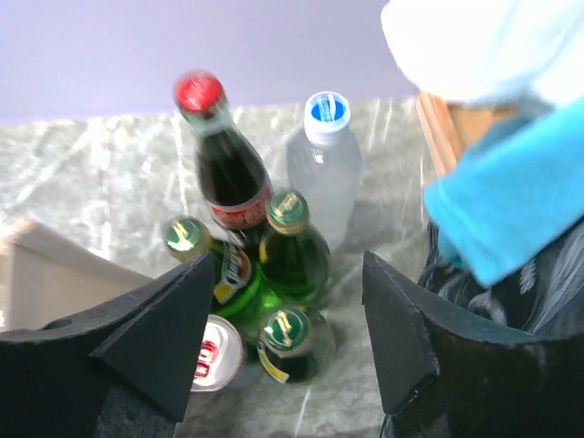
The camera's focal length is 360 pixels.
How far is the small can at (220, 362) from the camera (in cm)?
23.7
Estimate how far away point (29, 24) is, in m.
0.39
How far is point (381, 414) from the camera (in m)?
0.35
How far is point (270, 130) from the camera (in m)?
0.49
